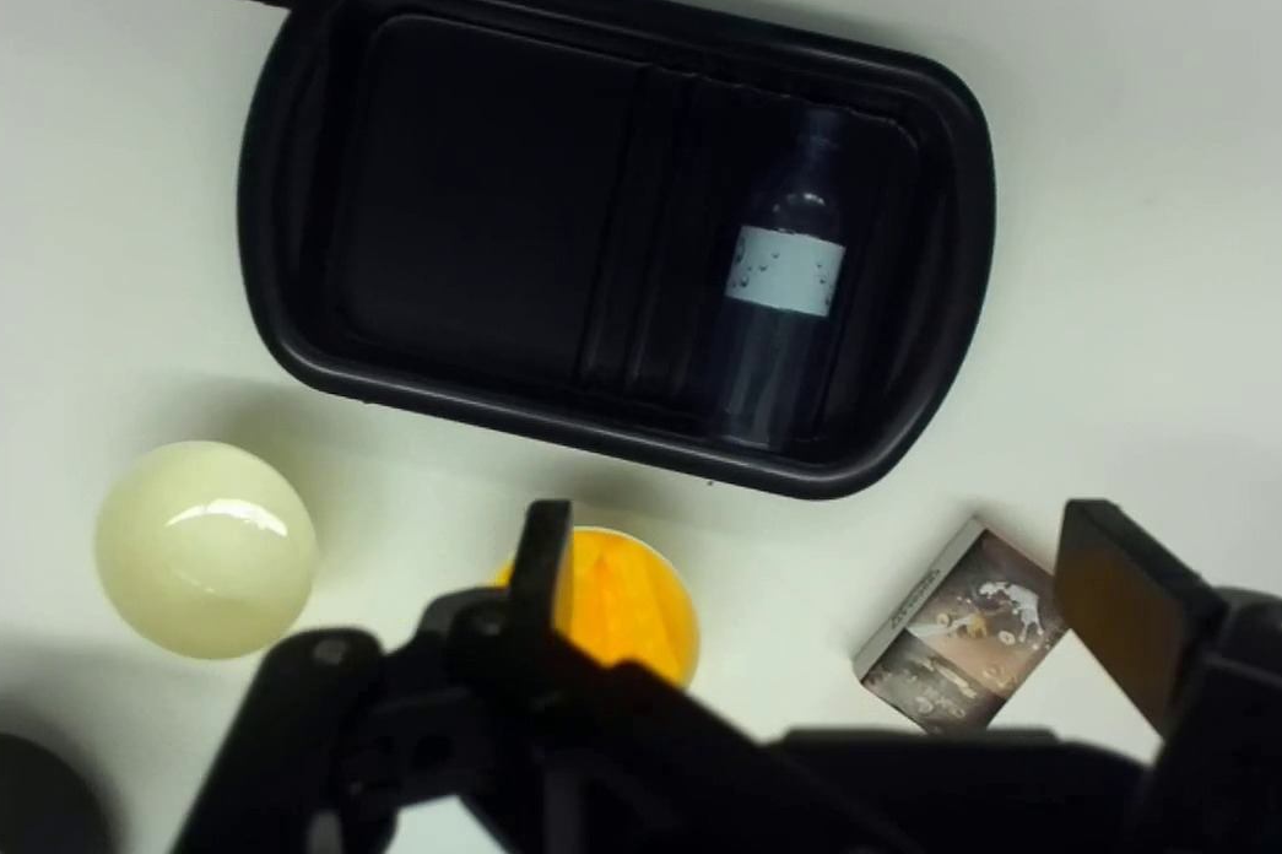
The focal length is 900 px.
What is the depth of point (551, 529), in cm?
14.3
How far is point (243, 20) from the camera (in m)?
0.331
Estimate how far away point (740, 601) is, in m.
0.361
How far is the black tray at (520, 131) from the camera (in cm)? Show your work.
True span: about 25.6 cm
Edges: (244, 142), (979, 304)
Span in the image = sqrt((979 - 244)^2 + (304 - 142)^2) = 753 px
Distance = focal length * true span / span in the image = 900 * 25.6 / 753 = 30.6 cm
